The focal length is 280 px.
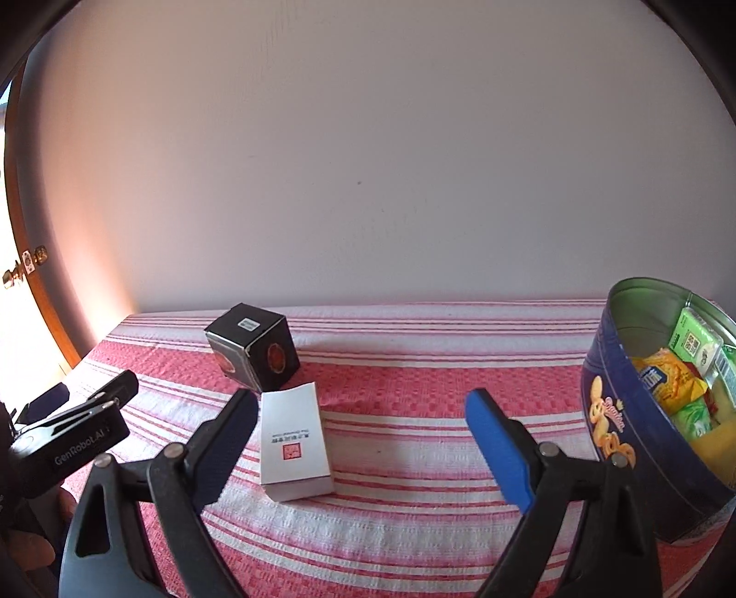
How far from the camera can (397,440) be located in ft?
0.59

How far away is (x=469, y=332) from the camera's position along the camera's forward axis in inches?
10.49

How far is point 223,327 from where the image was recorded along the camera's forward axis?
0.21 metres

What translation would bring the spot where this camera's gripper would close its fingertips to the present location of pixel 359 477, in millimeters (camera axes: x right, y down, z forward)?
(-2, 68, 30)

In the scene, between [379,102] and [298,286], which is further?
[298,286]

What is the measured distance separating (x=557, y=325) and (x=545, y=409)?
119 millimetres

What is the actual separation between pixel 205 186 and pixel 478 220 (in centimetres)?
32.9

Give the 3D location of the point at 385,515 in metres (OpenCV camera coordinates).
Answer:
(0.014, 0.118, 0.134)

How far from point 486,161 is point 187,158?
0.35 metres

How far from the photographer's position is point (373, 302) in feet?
1.13

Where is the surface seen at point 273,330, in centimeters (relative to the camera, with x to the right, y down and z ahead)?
(-6.8, 1.2, 21.2)

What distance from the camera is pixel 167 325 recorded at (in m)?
0.37

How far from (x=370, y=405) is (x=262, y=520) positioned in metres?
0.12

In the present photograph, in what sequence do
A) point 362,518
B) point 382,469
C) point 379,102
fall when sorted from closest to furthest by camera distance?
1. point 362,518
2. point 382,469
3. point 379,102

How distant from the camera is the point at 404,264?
31.0 centimetres

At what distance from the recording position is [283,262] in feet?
1.10

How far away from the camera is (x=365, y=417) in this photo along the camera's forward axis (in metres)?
0.20

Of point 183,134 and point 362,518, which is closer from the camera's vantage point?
point 362,518

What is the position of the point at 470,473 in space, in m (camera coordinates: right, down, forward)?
(0.070, 0.100, 0.148)

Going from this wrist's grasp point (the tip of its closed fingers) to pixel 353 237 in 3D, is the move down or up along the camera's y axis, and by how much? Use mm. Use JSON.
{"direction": "up", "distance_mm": 122}

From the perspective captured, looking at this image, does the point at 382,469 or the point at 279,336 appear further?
the point at 279,336

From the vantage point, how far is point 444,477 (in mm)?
150

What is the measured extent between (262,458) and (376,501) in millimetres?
74

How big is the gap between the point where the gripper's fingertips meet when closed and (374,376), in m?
0.11

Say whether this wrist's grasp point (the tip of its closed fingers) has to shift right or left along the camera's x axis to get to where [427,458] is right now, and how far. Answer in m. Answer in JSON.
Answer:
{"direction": "right", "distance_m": 0.043}

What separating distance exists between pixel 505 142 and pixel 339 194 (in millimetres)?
184

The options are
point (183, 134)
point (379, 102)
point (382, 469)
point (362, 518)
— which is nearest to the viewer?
point (362, 518)
